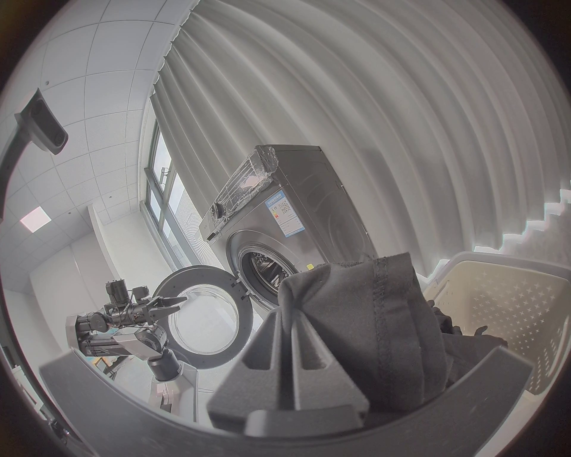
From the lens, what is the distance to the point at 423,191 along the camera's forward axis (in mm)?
552

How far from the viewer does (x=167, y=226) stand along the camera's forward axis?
2.933 meters

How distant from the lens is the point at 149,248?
9.931 ft

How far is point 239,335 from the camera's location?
1.931 feet

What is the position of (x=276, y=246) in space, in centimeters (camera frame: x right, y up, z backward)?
(-2.8, -5.5, -46.2)

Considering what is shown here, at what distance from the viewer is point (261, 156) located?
350 millimetres

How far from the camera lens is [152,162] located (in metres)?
2.113

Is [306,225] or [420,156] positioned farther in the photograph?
[420,156]

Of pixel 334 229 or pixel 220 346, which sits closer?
pixel 334 229

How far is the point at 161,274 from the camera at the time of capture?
10.017 feet

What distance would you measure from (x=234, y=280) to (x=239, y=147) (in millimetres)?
800

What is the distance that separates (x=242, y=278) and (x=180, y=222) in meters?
2.451

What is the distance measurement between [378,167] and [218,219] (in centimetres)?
70.0

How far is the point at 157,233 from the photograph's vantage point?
3188 millimetres

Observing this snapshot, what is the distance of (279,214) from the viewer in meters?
0.393

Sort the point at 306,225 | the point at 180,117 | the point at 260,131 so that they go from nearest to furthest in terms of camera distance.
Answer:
the point at 306,225 < the point at 260,131 < the point at 180,117

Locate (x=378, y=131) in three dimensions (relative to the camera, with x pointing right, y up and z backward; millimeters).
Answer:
(379, 397, -511)

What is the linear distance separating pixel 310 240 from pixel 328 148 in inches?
18.93

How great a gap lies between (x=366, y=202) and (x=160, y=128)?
6.789ft

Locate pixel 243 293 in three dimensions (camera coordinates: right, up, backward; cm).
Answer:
(-19.9, -31.1, -68.6)

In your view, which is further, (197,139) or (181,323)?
(197,139)

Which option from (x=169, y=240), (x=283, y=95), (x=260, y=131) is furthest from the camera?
(x=169, y=240)

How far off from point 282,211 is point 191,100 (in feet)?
4.412
